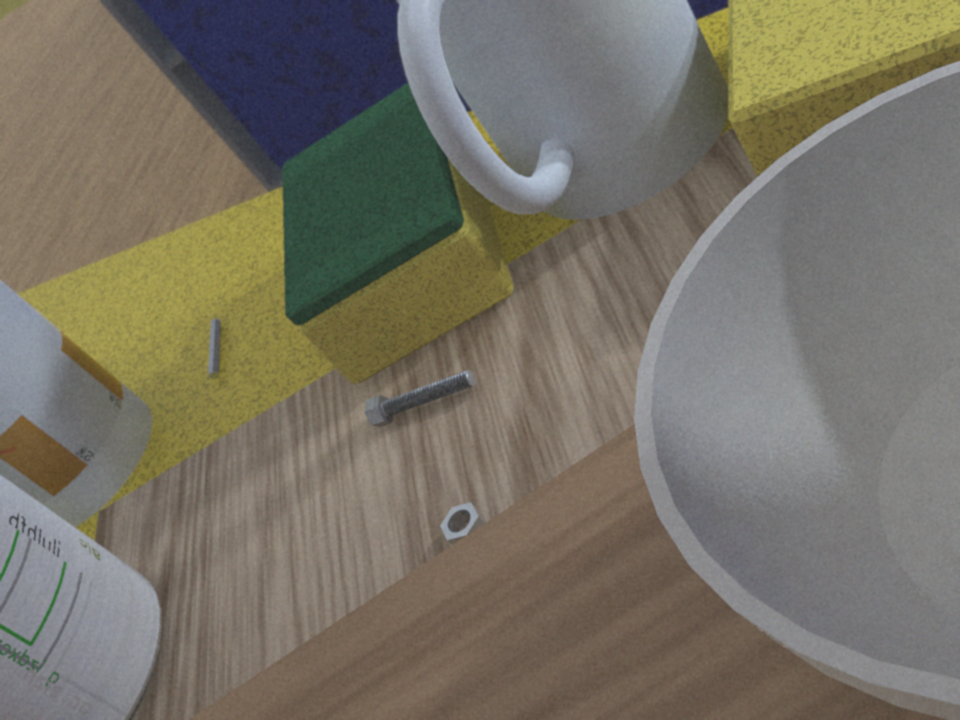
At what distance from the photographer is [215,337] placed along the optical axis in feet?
1.300

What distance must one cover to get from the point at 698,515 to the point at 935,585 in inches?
1.75

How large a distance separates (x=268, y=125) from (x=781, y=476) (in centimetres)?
74.1

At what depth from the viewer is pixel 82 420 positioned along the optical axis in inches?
14.11

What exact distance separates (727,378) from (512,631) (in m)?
0.072

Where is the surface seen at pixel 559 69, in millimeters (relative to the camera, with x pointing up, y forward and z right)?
(77, 286, 21)

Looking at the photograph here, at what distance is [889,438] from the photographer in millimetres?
200

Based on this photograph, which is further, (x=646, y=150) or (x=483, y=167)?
(x=646, y=150)

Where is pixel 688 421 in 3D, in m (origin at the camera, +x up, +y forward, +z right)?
(-0.011, 0.184, 0.036)

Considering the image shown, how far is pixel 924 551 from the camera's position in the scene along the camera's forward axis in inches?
7.20

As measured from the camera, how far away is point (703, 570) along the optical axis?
0.151 meters

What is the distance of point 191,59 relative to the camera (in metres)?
0.828

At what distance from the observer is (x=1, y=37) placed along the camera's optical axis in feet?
17.905

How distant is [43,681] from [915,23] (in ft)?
0.854

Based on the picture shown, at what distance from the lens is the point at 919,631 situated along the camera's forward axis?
0.168 m

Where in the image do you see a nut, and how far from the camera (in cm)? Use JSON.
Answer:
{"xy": [459, 520], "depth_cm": 26.9}

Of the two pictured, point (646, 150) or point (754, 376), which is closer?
point (754, 376)

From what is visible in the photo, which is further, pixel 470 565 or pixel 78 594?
pixel 78 594
